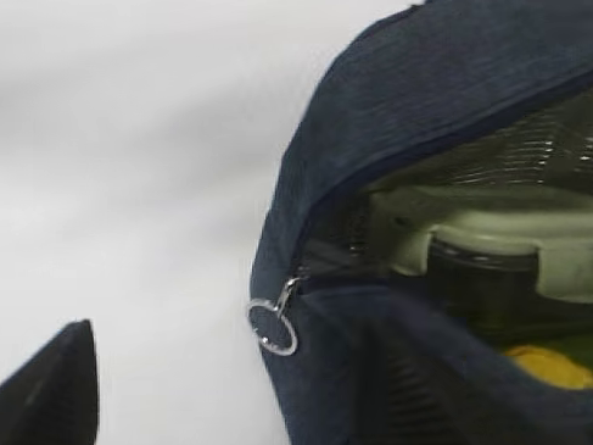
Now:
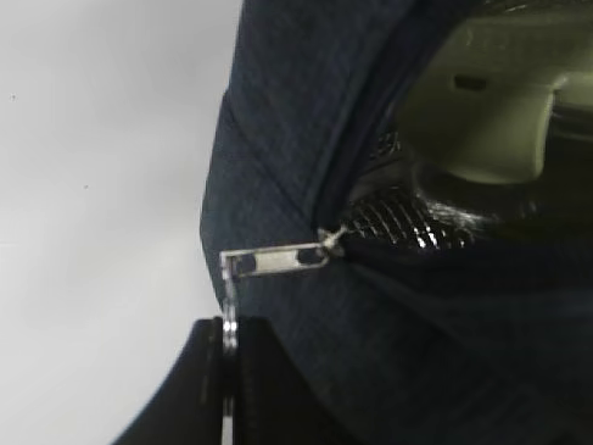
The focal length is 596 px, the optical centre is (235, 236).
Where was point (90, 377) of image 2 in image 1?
[159, 348]
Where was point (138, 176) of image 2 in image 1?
[205, 238]
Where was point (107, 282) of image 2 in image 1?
[177, 297]
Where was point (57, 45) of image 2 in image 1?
[168, 151]
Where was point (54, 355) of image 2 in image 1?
[139, 332]
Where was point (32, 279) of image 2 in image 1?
[133, 288]
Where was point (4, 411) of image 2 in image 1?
[107, 358]
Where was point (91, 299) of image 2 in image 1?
[166, 305]
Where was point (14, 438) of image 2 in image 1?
[111, 373]
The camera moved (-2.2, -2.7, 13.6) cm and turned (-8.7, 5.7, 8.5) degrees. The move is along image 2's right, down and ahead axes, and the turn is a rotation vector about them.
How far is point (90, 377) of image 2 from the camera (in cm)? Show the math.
Match in image 1: (159, 348)
Lens distortion: small
Corrected for the turn = (159, 348) rotated by (8.7, -5.7, -8.5) degrees = (111, 272)
Disparity in y = 272 - 377 = -105 px
Pixels from centre = 272 - 236 = 36 px
Depth = (focal length * move down - pixels from centre * move ahead) / disparity = (596 * (-2.7) - 36 * 13.6) / (-105) = (-1609.2 - 489.6) / (-105) = -2098.8 / (-105) = 20.0 cm
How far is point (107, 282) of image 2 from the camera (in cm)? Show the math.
Match in image 1: (177, 297)
Lens distortion: small
Corrected for the turn = (177, 297) rotated by (8.7, -5.7, -8.5) degrees = (120, 219)
Disparity in y = 219 - 282 = -63 px
Pixels from centre = 219 - 236 = -17 px
Depth = (focal length * move down - pixels from centre * move ahead) / disparity = (596 * (-2.7) - (-17) * 13.6) / (-63) = (-1609.2 - (-231.2)) / (-63) = -1378 / (-63) = 21.9 cm
